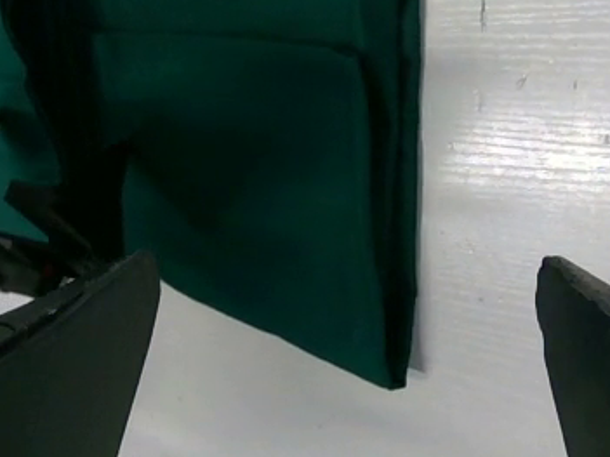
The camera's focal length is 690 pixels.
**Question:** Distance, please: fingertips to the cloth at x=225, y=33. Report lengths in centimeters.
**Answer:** Roughly 21.1 centimeters.

